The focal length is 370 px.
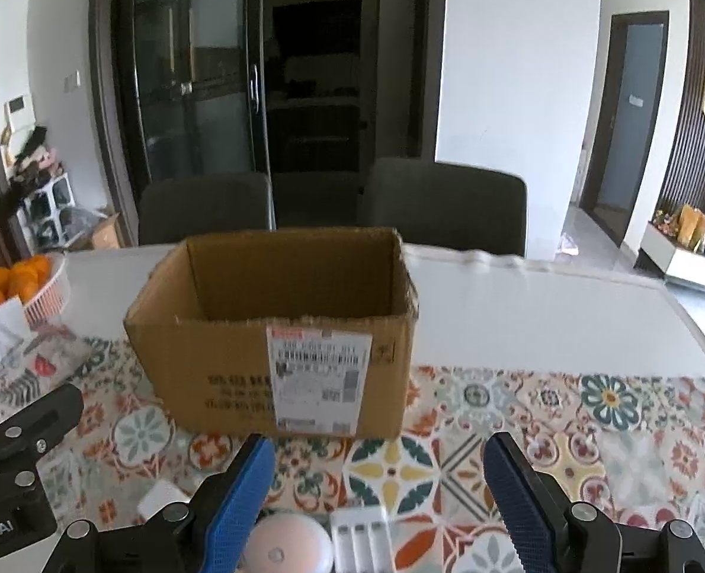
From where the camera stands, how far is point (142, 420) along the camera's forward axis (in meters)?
0.350

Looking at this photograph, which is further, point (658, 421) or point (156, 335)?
point (658, 421)

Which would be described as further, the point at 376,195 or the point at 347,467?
the point at 376,195

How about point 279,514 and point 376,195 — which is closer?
point 279,514

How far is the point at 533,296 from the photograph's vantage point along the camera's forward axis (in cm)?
53.7

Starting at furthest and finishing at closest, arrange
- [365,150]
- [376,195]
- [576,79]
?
[365,150] > [576,79] > [376,195]

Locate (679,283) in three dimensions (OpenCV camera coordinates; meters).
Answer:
(2.217, -0.132, 1.764)

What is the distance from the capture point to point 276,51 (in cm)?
276.7

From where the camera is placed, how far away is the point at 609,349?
42.9 centimetres

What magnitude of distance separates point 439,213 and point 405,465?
611 mm

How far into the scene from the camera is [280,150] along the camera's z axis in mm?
3297

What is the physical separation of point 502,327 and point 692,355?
1.211 feet

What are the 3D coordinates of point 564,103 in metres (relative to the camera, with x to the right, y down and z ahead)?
(0.801, -0.759, 1.134)

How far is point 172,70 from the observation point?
1329 millimetres

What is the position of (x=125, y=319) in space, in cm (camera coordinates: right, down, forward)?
(-18.9, 2.0, 26.1)

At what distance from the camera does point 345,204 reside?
278.2 cm

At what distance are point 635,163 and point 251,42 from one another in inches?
132.61

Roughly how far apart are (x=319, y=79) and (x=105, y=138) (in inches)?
81.00

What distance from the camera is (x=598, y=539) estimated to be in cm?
5.1

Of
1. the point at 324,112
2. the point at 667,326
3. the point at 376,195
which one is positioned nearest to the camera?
the point at 667,326

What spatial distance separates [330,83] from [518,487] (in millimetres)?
3409

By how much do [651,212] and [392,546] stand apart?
2.850 m

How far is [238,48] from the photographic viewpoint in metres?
1.272
